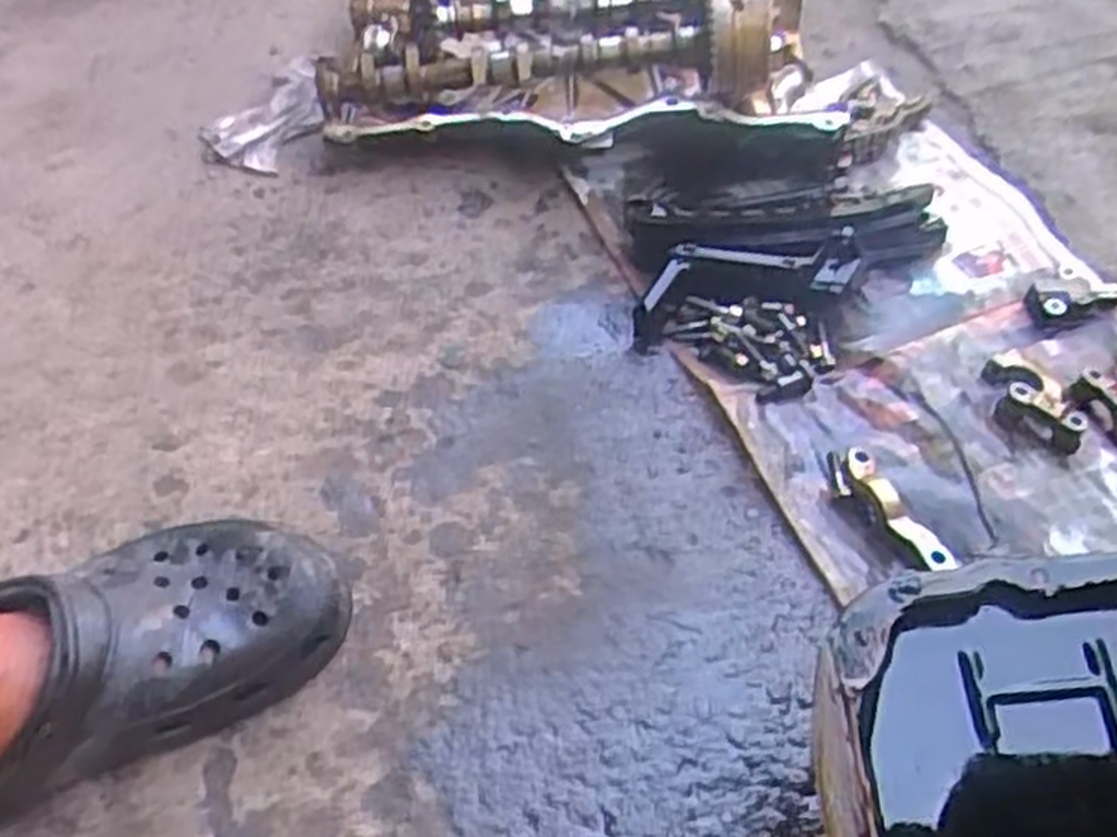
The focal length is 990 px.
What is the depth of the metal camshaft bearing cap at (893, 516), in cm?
60.3
